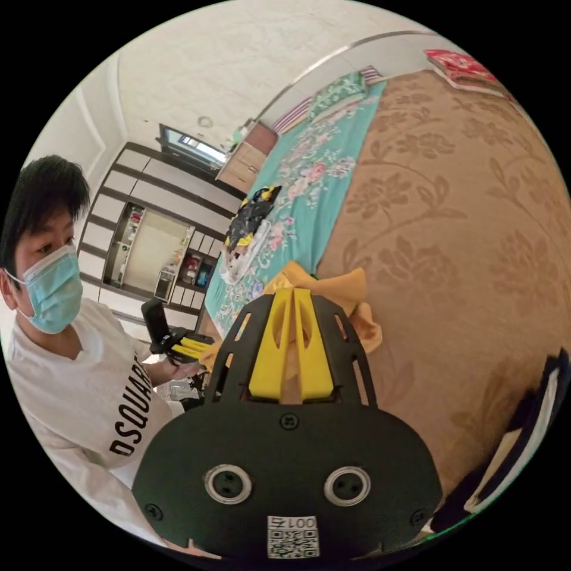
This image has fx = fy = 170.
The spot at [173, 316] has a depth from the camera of 2843 millimetres.
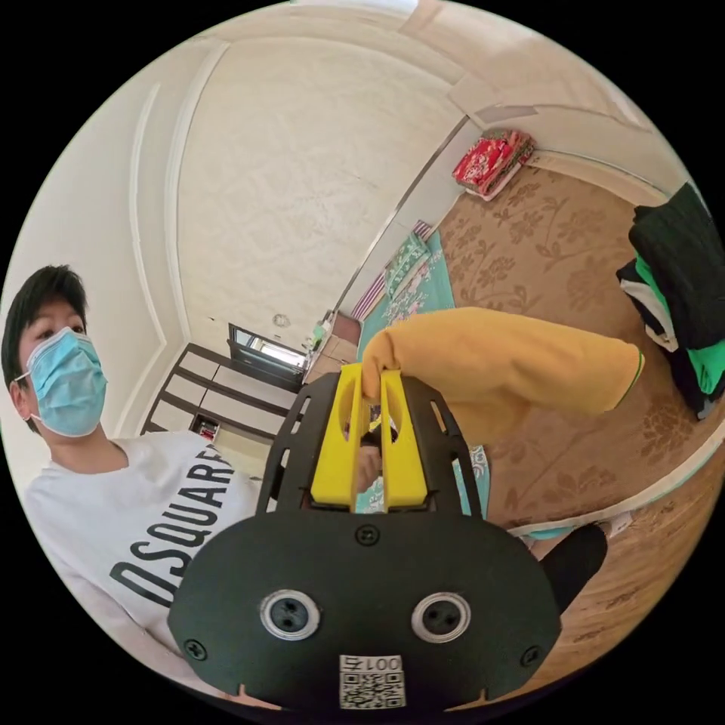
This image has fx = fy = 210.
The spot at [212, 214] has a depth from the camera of 1395 millimetres.
